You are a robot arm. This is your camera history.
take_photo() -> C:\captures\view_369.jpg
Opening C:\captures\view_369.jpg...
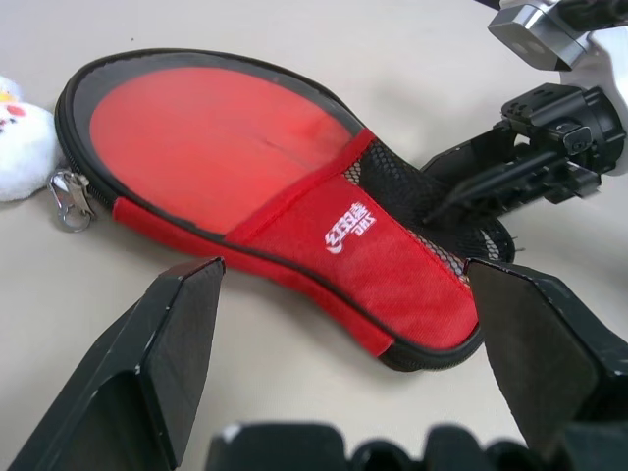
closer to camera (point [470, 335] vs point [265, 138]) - Point [470, 335].
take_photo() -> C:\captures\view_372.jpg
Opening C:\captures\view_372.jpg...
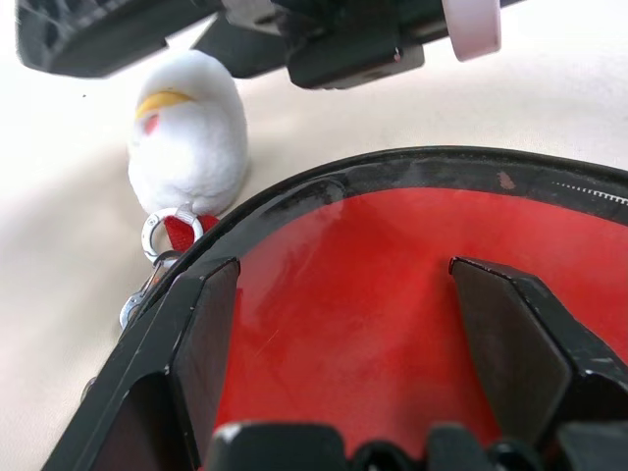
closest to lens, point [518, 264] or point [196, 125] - Point [518, 264].
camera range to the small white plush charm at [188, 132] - 5.3in.
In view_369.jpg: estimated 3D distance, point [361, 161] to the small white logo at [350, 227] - 2.3in.
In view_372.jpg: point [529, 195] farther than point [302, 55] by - 1.2in.
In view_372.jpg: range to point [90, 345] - 5.0in.
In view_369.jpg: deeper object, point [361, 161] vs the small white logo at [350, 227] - Point [361, 161].
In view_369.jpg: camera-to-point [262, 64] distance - 10.9in.
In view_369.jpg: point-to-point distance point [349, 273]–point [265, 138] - 4.1in.
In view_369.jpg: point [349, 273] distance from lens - 7.2in.
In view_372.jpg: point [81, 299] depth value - 5.5in.
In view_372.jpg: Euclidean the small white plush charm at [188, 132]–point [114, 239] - 2.3in.
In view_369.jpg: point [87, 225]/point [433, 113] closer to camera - Point [87, 225].
